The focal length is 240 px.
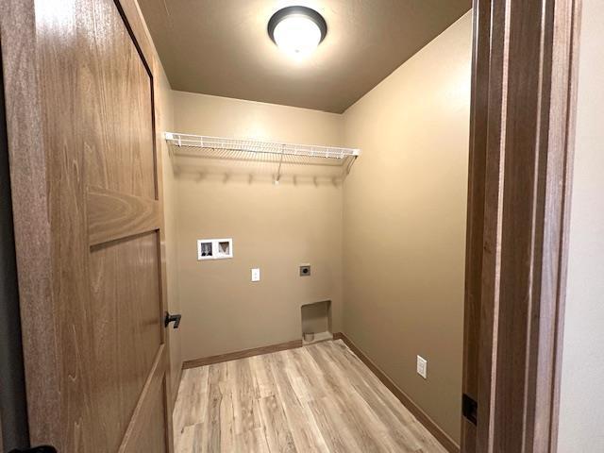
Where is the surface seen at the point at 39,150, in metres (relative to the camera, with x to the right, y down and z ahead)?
(-0.36, -0.10, 0.34)

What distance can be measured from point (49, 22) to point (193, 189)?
1827 millimetres

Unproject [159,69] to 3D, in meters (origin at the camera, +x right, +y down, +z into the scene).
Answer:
(-0.90, -0.99, 1.54)

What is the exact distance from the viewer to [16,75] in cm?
32

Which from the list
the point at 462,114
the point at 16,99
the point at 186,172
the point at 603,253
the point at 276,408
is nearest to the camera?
the point at 16,99

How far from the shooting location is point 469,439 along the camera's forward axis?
1.89 feet

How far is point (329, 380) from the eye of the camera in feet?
6.49

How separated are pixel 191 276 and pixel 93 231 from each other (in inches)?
70.4

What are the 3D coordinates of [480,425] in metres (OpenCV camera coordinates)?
(0.39, 0.43, 0.53)

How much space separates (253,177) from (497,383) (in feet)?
6.82

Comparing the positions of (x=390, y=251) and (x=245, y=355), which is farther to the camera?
(x=245, y=355)

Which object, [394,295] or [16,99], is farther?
[394,295]

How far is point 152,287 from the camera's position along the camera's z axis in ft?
2.89

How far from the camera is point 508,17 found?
0.47m

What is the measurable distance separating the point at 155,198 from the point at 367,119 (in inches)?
71.6

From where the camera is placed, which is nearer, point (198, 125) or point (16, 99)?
point (16, 99)

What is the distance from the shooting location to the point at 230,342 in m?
2.26

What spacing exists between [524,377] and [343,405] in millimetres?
1597

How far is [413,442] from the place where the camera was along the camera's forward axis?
1464 mm

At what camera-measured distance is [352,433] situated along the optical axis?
151cm

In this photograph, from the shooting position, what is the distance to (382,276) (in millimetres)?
1955

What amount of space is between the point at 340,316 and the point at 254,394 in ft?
3.71

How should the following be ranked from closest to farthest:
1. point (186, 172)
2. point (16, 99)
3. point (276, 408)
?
point (16, 99)
point (276, 408)
point (186, 172)
